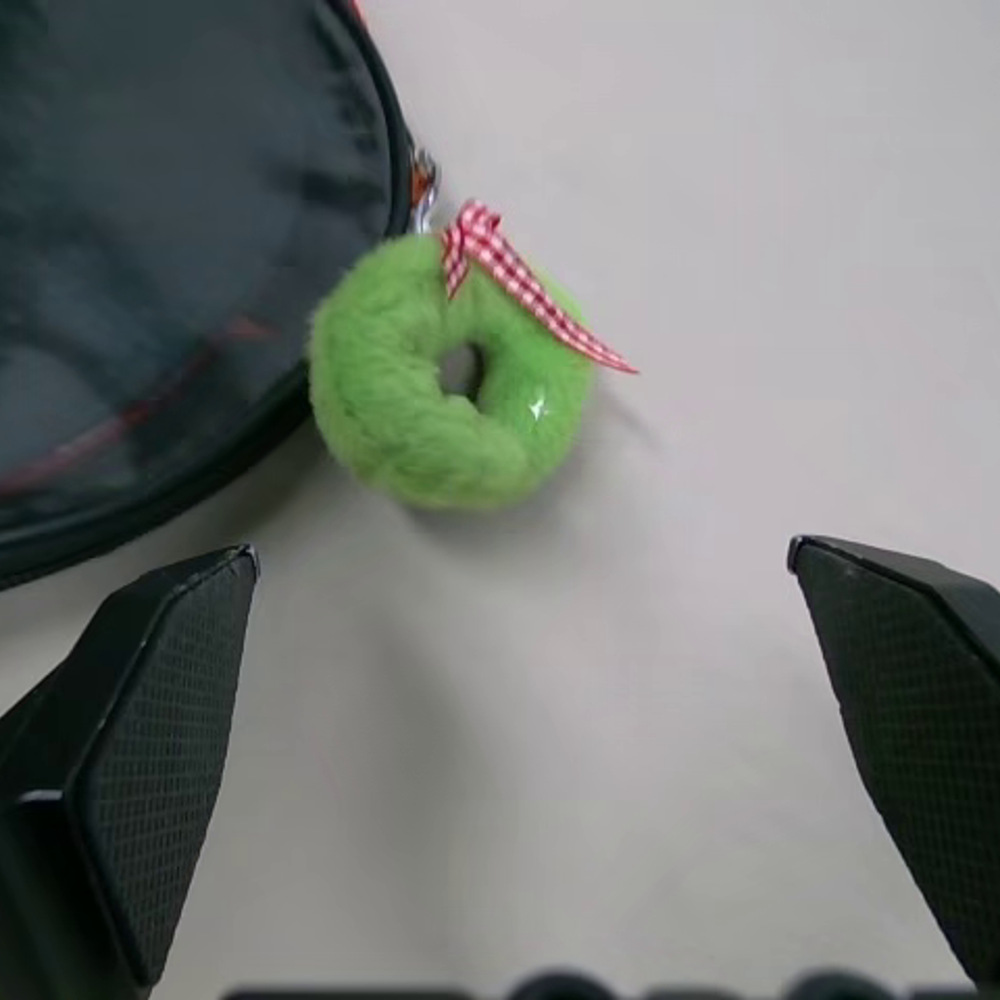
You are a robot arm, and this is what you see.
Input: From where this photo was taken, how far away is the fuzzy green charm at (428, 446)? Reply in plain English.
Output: Seen from the camera, the fuzzy green charm at (428, 446) lies at a depth of 15.0 cm.
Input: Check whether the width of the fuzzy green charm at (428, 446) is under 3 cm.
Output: no
